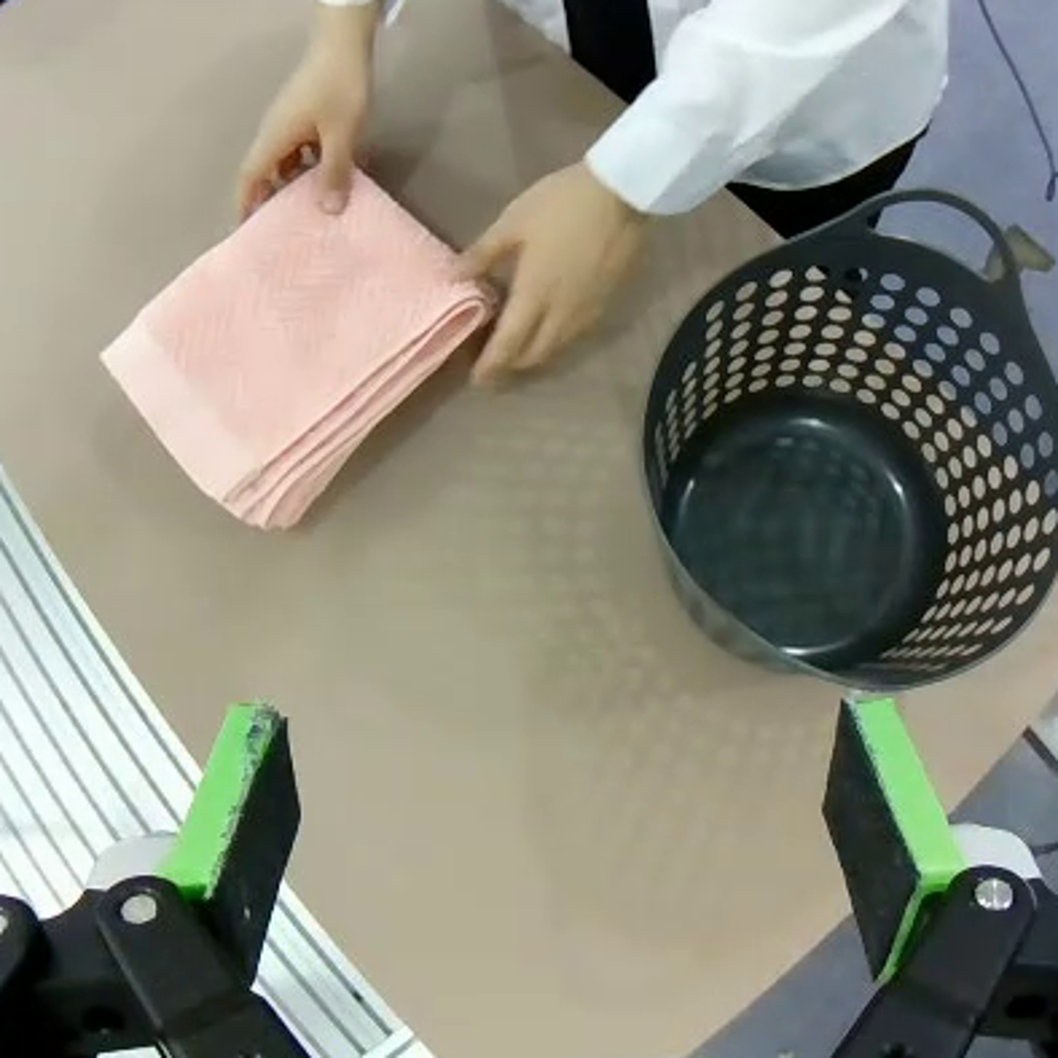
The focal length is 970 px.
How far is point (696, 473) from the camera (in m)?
0.682
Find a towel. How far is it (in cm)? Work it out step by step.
Position in the image: (288, 339)
Edge pixels: (178, 460), (407, 215)
Apparent size = √((407 - 178)² + (460 - 215)²) = 335 px
Real size ≈ 24.1 cm
Depth = focal length × real size / apparent size = 970 × 24.1 / 335 = 69.8 cm
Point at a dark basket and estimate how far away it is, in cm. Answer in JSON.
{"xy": [860, 452], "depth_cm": 67.5}
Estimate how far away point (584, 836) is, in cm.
61.9
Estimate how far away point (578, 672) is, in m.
0.651
